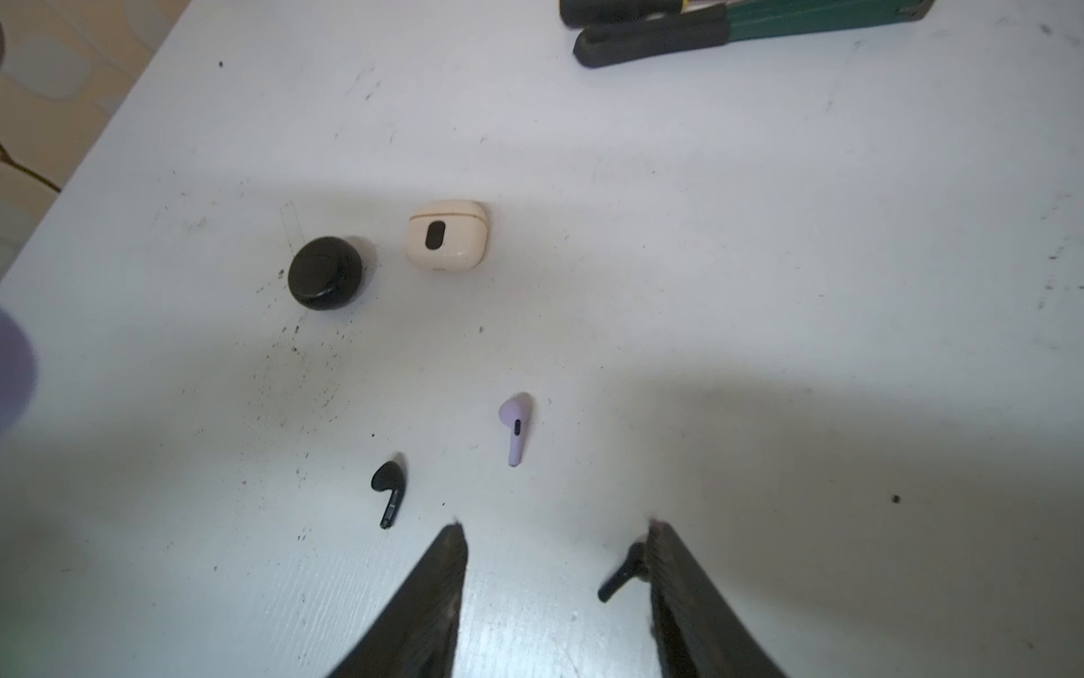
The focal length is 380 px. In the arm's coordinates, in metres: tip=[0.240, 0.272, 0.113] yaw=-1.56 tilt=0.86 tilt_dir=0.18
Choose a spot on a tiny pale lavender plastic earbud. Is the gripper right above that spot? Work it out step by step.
Tiny pale lavender plastic earbud: at (514, 413)
Spot straight below the gripper: (592, 517)
Gap right in the picture ≈ -0.041 m
Gap up in the picture ≈ 0.049 m
Picture right, in the arm's axes = (cos(yaw), sin(yaw)) = (cos(-1.56), sin(-1.56)) = (0.011, -1.000)
Picture up, in the arm's axes = (-sin(yaw), cos(yaw)) = (1.000, 0.011)
Move = gap right × picture right + gap up × picture up = -0.041 × (0.011, -1.000) + 0.049 × (1.000, 0.011) = (0.049, 0.042) m
New position = tip + move = (0.240, 0.272) + (0.049, 0.042) = (0.289, 0.314) m
Length of the move = √(0.049² + 0.042²) = 0.065 m
Lined up (within 0.02 m)? 0.065 ≥ 0.02, so no
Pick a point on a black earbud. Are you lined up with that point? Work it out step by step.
Black earbud: at (389, 478)
Spot straight below the gripper: (592, 517)
Gap right in the picture ≈ -0.110 m
Gap up in the picture ≈ 0.017 m
Picture right, in the arm's axes = (cos(yaw), sin(yaw)) = (cos(-1.56), sin(-1.56)) = (0.011, -1.000)
Picture up, in the arm's axes = (-sin(yaw), cos(yaw)) = (1.000, 0.011)
Move = gap right × picture right + gap up × picture up = -0.110 × (0.011, -1.000) + 0.017 × (1.000, 0.011) = (0.016, 0.110) m
New position = tip + move = (0.240, 0.272) + (0.016, 0.110) = (0.256, 0.382) m
Length of the move = √(0.016² + 0.110²) = 0.111 m
Lined up (within 0.02 m)? 0.111 ≥ 0.02, so no
